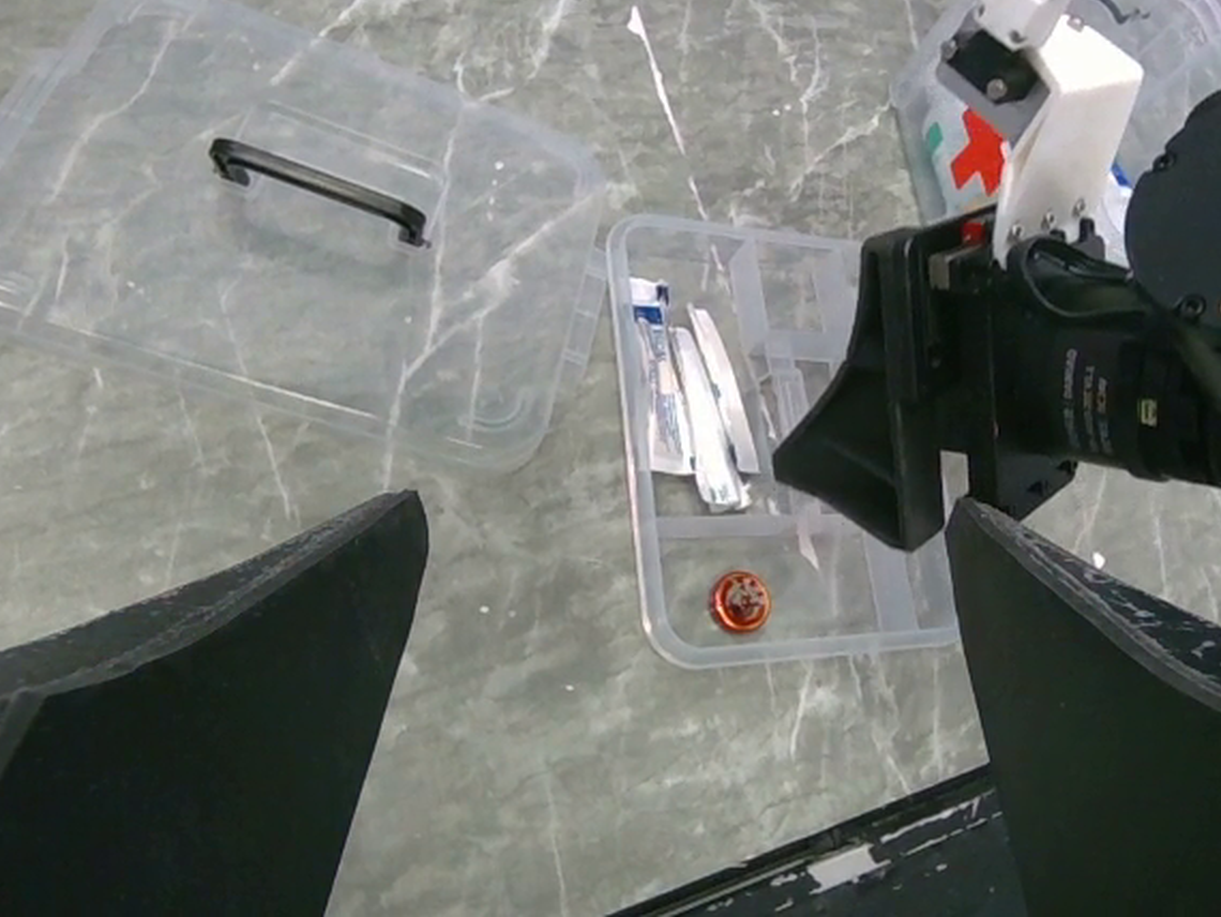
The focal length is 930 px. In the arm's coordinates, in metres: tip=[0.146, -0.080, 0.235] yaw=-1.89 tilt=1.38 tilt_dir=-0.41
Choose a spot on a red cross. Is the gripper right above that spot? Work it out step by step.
Red cross: at (980, 161)
Where the gripper would land: (440, 717)
Error right in the picture: about 0.232 m
Error up in the picture: about 0.297 m
Picture right, in the arm's axes = (cos(yaw), sin(yaw)) = (cos(-1.89), sin(-1.89)) = (-0.314, -0.949)
Picture up, in the arm's axes = (-sin(yaw), cos(yaw)) = (0.949, -0.314)
Move = error right * picture right + error up * picture up = 0.232 * (-0.314, -0.949) + 0.297 * (0.949, -0.314) = (0.209, -0.313) m
Goal = tip + move = (0.146, -0.080) + (0.209, -0.313) = (0.355, -0.393) m
Distance to move = sqrt(0.209^2 + (-0.313)^2) = 0.376 m
Lined up (within 0.02 m)? 0.376 >= 0.02, so no
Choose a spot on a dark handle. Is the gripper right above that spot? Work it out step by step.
Dark handle: at (240, 157)
Where the gripper would land: (440, 717)
Error right in the picture: about -0.106 m
Error up in the picture: about 0.179 m
Picture right, in the arm's axes = (cos(yaw), sin(yaw)) = (cos(-1.89), sin(-1.89)) = (-0.314, -0.949)
Picture up, in the arm's axes = (-sin(yaw), cos(yaw)) = (0.949, -0.314)
Move = error right * picture right + error up * picture up = -0.106 * (-0.314, -0.949) + 0.179 * (0.949, -0.314) = (0.203, 0.044) m
Goal = tip + move = (0.146, -0.080) + (0.203, 0.044) = (0.349, -0.036) m
Distance to move = sqrt(0.203^2 + 0.044^2) = 0.208 m
Lined up (within 0.02 m)? 0.208 >= 0.02, so no
